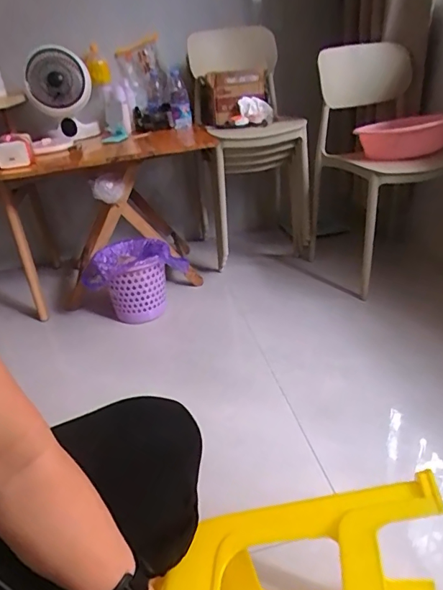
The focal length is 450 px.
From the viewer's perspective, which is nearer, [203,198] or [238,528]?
[238,528]

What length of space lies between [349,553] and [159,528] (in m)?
0.19

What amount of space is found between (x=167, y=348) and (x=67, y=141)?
76.2 centimetres

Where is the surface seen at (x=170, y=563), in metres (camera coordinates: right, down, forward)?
(-0.055, 0.292, 0.489)

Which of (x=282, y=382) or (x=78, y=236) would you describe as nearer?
(x=282, y=382)

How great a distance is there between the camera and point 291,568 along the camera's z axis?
0.73 metres

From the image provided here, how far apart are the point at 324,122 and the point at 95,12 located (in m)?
0.86

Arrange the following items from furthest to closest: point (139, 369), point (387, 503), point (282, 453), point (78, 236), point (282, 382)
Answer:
point (78, 236) → point (139, 369) → point (282, 382) → point (282, 453) → point (387, 503)

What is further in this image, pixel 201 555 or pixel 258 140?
pixel 258 140

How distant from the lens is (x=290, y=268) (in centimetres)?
166.6

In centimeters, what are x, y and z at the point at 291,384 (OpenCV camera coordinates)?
(17.7, 22.6, 114.1)

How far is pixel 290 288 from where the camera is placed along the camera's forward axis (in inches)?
61.74

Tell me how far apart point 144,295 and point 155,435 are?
0.92m

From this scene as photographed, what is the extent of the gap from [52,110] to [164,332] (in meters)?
0.82

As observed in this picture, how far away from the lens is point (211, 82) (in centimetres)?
145.2

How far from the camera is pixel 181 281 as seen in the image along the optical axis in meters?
1.60

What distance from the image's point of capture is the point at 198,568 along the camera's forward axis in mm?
510

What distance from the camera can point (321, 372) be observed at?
115.2cm

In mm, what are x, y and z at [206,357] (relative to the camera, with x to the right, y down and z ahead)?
(-44, 177, 1273)

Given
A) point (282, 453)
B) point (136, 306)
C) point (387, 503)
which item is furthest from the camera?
point (136, 306)

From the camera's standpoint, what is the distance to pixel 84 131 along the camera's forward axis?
1535 millimetres

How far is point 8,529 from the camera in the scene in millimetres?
350

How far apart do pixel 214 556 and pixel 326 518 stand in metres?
0.14
